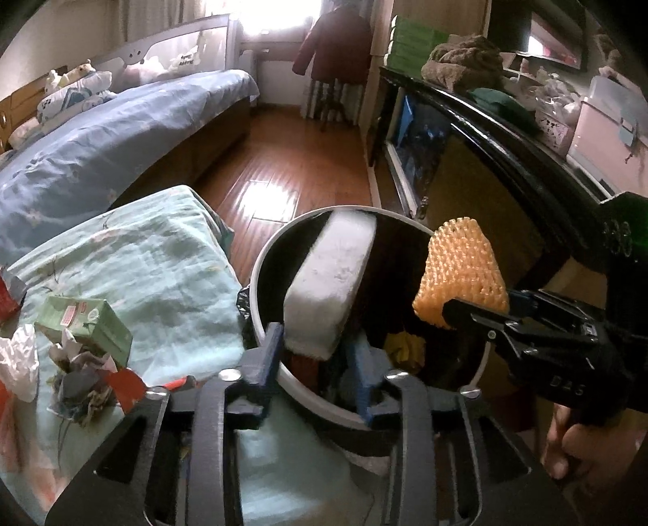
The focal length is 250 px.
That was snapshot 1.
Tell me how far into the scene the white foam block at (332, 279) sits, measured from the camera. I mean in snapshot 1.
Around 12.0cm

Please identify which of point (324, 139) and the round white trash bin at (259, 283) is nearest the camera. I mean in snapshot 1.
The round white trash bin at (259, 283)

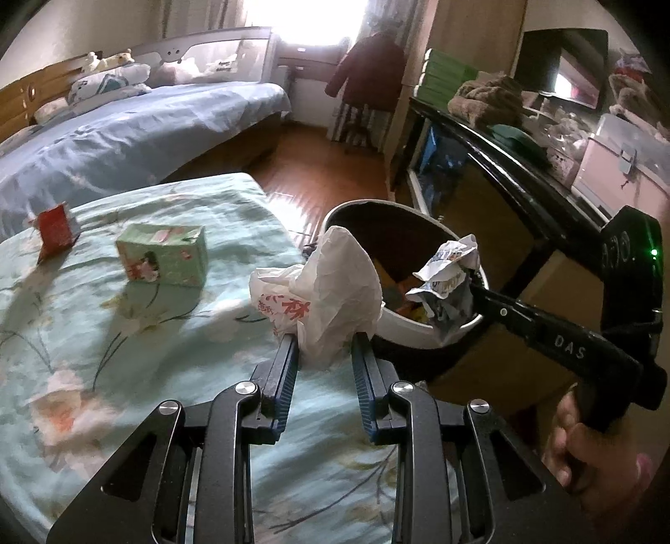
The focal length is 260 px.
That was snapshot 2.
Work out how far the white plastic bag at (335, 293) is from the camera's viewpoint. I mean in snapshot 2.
Around 11.2cm

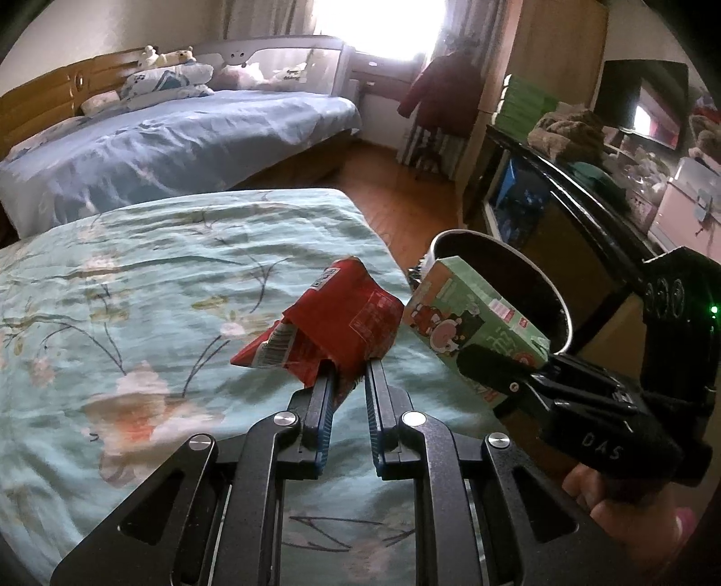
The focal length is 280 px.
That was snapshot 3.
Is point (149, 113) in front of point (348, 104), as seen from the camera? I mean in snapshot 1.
Yes

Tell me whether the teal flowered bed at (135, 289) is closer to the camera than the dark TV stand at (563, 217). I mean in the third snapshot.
Yes

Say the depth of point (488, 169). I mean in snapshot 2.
Around 40.3cm

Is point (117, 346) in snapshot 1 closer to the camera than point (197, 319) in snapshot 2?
Yes

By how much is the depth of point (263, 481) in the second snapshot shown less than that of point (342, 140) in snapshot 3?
141.7cm

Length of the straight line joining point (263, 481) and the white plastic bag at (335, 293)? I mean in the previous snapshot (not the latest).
Around 13.6cm

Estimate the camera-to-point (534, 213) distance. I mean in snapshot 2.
Around 26.3cm

